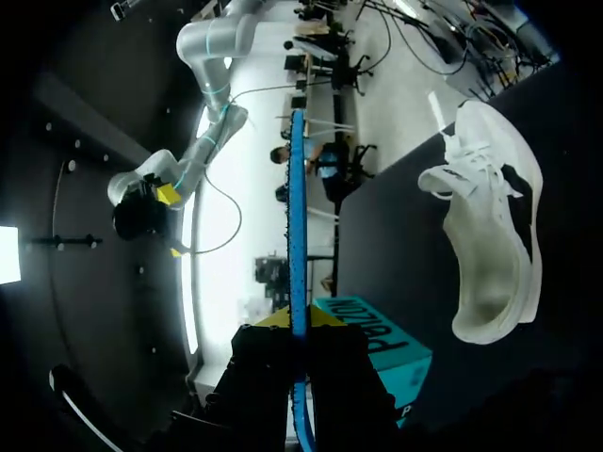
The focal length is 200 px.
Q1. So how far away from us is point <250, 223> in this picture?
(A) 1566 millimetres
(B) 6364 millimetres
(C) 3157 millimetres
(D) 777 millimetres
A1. C

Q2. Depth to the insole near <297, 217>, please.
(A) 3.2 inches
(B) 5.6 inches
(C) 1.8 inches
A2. A

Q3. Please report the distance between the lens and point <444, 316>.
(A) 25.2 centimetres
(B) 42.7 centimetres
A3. A

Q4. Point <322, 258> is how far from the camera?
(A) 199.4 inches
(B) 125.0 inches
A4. B

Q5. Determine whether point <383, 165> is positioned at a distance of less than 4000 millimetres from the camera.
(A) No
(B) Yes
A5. B

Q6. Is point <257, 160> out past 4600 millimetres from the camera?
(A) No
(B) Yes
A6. A

